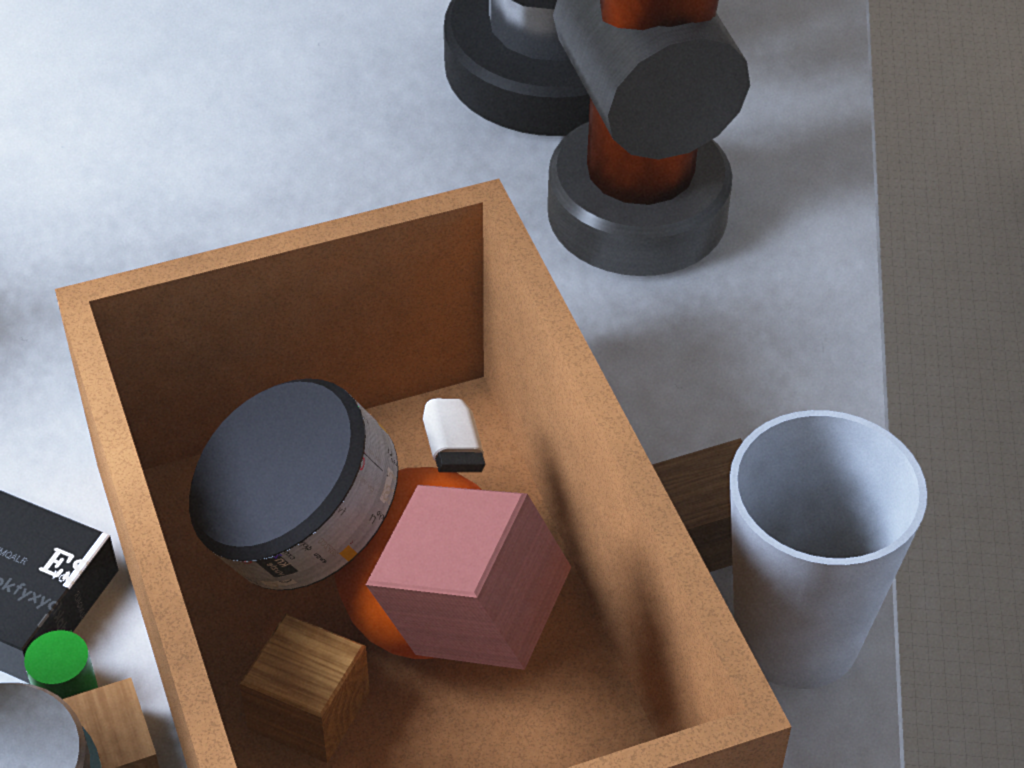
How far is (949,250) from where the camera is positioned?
191.1 cm

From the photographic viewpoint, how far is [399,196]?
3.441 ft

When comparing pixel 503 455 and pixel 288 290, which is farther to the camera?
pixel 503 455

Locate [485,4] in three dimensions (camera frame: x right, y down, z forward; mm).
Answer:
(-15, -211, 1100)

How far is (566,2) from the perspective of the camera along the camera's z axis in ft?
3.137

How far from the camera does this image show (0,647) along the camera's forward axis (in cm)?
83.5

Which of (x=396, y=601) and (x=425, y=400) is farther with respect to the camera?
(x=425, y=400)

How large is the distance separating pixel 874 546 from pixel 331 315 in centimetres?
26.0

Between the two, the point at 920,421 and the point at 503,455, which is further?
the point at 920,421

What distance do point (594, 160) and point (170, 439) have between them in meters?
0.255

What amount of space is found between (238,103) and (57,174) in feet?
0.355

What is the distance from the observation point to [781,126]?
1.088 metres

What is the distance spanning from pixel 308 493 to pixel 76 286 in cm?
14.4

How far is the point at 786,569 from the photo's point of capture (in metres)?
0.775

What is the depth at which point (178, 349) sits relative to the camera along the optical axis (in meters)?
0.873

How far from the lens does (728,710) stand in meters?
0.725

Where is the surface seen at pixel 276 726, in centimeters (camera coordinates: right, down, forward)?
(-9.7, 14.1, 81.7)

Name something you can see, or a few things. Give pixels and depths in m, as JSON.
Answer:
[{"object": "block", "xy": [470, 575], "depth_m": 0.728}, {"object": "cup", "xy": [820, 512], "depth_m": 0.849}]
